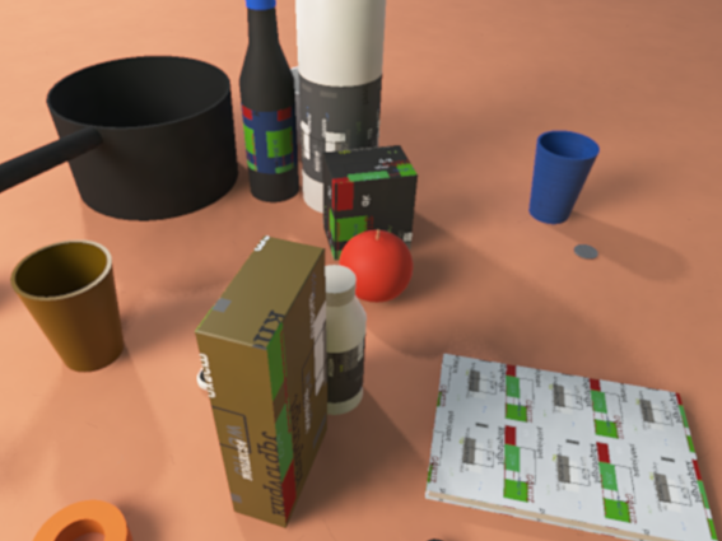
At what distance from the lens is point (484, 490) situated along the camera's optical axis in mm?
420

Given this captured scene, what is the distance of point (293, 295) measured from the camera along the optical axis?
31.9cm

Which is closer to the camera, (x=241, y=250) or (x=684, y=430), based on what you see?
(x=684, y=430)

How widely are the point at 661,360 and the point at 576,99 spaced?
0.55 meters

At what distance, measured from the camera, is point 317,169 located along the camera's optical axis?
0.66 m

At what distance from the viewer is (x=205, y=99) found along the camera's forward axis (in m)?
0.77

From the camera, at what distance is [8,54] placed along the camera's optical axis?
1041 millimetres

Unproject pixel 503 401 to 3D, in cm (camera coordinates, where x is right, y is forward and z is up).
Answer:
(11.4, 48.0, -10.5)

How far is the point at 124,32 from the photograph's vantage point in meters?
1.14

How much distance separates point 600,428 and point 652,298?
0.641 ft

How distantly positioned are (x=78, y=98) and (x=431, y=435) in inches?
22.61

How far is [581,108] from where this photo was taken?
36.66 inches

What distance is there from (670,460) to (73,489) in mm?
436

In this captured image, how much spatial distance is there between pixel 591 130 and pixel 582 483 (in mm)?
599

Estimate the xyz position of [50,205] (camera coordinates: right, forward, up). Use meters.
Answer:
(-0.362, 0.692, 0.076)

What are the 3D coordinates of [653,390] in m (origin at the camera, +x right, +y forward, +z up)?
(0.241, 0.494, -0.099)

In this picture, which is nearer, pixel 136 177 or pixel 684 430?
pixel 684 430

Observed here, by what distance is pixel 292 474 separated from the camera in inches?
15.33

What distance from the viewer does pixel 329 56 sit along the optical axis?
576 millimetres

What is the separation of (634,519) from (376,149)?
402mm
